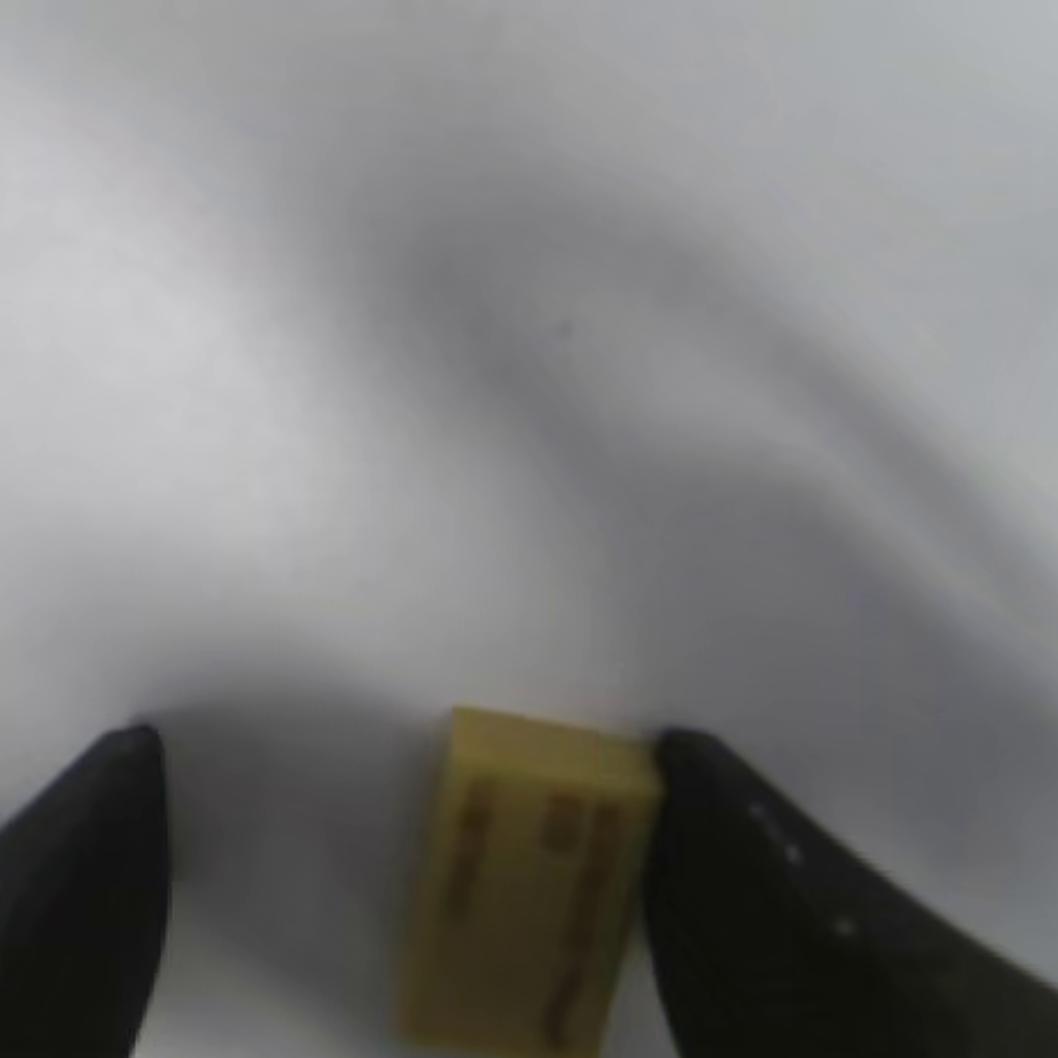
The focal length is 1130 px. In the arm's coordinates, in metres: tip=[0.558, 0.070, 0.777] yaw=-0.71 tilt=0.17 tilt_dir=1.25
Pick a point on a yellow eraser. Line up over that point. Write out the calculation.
Yellow eraser: at (533, 916)
Where the gripper would land: (405, 830)
Offset right in the image ~ 0.014 m
Offset up in the image ~ -0.004 m
Image right, in the arm's axes = (cos(yaw), sin(yaw)) = (cos(-0.71), sin(-0.71)) = (0.758, -0.652)
Image up, in the arm's axes = (-sin(yaw), cos(yaw)) = (0.652, 0.758)
Move = offset right * image right + offset up * image up = 0.014 * (0.758, -0.652) + (-0.004) * (0.652, 0.758) = (0.008, -0.012) m
New position = tip + move = (0.558, 0.070) + (0.008, -0.012) = (0.566, 0.058) m
Length of the move = sqrt(0.008**2 + (-0.012)**2) = 0.014 m
Lined up before the move (within 0.02 m)? 0.014 < 0.02, so yes
